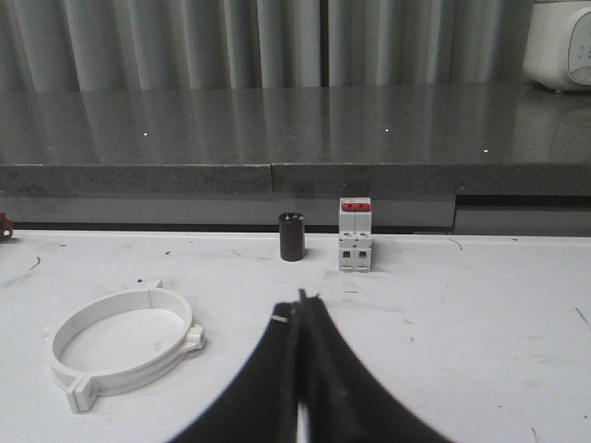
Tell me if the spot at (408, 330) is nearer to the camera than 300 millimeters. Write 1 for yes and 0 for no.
0
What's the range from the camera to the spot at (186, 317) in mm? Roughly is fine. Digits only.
416
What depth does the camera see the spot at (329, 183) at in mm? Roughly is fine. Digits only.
560
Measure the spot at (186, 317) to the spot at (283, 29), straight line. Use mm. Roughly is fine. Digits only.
890
